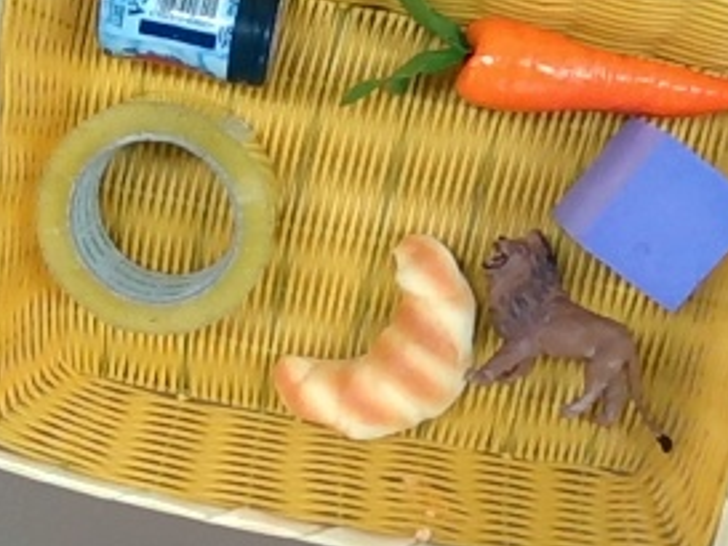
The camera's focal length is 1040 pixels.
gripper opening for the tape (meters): 0.110
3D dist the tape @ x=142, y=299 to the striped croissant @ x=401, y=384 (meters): 0.133
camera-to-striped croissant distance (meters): 0.510
